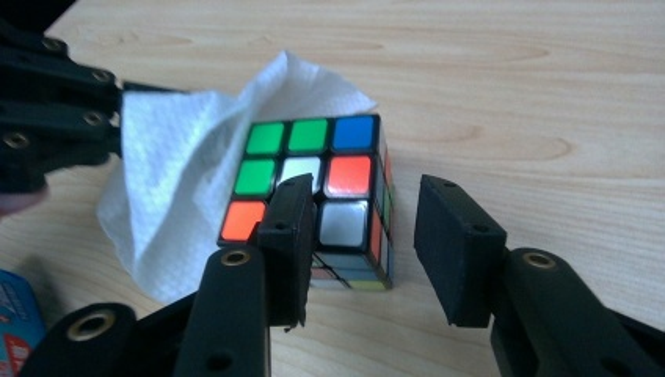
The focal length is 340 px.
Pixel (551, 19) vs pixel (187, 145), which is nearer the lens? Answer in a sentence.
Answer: Of pixel (551, 19) and pixel (187, 145), the camera is closer to pixel (187, 145).
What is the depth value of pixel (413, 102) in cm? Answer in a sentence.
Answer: The depth of pixel (413, 102) is 20.1 cm.
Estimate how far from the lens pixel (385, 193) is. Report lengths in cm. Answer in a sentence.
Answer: Relative to the camera, pixel (385, 193) sits at a depth of 13.3 cm.
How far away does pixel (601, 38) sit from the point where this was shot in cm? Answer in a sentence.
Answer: From the lens, pixel (601, 38) is about 18.7 cm away.
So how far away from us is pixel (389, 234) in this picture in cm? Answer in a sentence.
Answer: The range from the camera to pixel (389, 234) is 14.9 cm.
